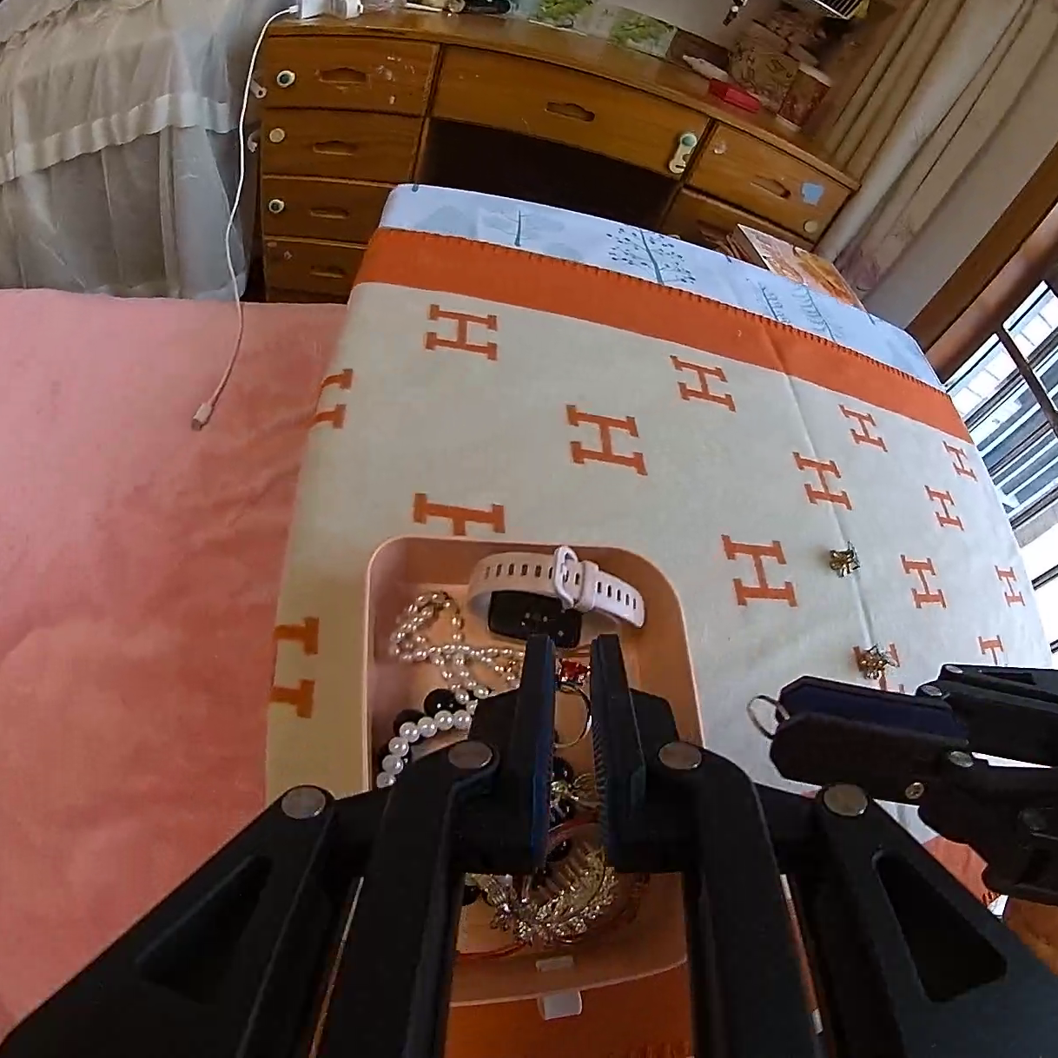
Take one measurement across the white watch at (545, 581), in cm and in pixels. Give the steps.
Real size ~ 6.7 cm
Edge pixels: (471, 576), (636, 589)
Apparent size = sqrt((636 - 471)**2 + (589 - 576)**2) = 166 px
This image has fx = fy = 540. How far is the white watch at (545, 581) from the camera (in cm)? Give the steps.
Distance from the camera = focal length * real size / apparent size = 540 * 6.7 / 166 = 21.8 cm
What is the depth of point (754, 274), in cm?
50.9
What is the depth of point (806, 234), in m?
0.943
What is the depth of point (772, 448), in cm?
36.4
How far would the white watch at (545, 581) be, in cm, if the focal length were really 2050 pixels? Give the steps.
Distance from the camera = focal length * real size / apparent size = 2050 * 6.7 / 166 = 82.7 cm
